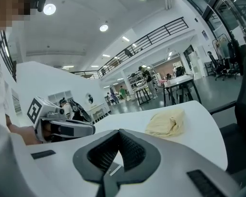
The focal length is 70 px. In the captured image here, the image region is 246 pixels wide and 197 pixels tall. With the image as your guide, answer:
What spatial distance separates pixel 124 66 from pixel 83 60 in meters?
5.35

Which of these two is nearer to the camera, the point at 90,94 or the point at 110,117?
the point at 110,117

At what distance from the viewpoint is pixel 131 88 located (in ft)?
17.23

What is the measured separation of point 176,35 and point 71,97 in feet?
20.38

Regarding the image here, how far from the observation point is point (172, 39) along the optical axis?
2.92m

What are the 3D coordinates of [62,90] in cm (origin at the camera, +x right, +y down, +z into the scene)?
(-248.1, -27.0, 243.8)

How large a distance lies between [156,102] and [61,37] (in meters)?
7.31

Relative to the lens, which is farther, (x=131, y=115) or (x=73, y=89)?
(x=73, y=89)

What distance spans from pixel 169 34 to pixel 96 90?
5.62 meters

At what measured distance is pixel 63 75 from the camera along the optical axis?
260.3 centimetres

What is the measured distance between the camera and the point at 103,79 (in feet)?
20.08

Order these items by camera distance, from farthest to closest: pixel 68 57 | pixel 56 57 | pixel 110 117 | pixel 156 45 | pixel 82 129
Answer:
1. pixel 68 57
2. pixel 56 57
3. pixel 156 45
4. pixel 110 117
5. pixel 82 129

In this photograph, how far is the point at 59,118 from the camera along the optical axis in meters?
0.16

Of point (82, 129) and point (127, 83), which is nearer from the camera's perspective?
point (82, 129)

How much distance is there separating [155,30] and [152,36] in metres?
0.46

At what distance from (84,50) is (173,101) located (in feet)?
25.59

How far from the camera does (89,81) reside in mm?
3871

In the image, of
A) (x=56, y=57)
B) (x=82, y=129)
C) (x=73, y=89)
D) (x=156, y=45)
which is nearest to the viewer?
(x=82, y=129)

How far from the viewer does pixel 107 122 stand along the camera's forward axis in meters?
0.89

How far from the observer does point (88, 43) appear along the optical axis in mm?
4735

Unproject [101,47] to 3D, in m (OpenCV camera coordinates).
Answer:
(-1.954, -4.673, 5.580)

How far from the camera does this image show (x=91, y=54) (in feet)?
20.65

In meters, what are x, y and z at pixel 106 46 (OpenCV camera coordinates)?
(-1.468, -4.723, 5.639)
